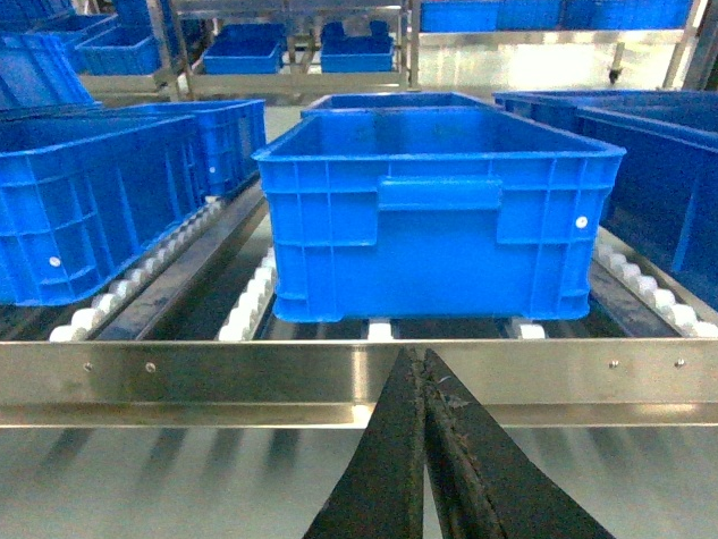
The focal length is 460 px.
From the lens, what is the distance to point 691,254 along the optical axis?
0.51 m

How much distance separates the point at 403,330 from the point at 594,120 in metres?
0.51

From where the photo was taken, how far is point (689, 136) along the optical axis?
49.4 cm

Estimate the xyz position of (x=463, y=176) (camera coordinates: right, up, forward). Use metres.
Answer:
(0.086, 0.077, 0.377)

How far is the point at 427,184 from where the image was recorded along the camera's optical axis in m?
0.37

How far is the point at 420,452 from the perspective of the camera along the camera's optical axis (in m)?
0.07

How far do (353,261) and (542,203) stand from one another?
0.17 meters

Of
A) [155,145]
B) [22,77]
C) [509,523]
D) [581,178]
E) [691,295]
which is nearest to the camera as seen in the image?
[509,523]

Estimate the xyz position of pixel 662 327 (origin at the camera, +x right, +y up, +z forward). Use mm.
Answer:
(272, -52, 399)

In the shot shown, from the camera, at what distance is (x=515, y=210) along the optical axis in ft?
1.29

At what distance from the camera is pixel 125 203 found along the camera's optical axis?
0.57m

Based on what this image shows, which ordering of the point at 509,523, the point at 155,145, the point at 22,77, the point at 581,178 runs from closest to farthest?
1. the point at 509,523
2. the point at 581,178
3. the point at 155,145
4. the point at 22,77

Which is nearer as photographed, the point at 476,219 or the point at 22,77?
the point at 476,219

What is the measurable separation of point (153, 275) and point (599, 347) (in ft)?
1.76

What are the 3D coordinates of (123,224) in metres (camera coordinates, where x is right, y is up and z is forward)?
(-0.296, 0.057, 0.573)

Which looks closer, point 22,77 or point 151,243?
point 151,243

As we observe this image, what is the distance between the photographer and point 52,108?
1.02 m

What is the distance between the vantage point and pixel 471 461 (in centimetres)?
6.8

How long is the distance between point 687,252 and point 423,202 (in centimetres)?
35.2

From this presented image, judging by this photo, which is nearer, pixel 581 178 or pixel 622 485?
pixel 581 178

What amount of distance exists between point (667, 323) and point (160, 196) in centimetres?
67.1

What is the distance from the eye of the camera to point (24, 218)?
1.497ft

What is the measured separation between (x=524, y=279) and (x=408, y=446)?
383mm
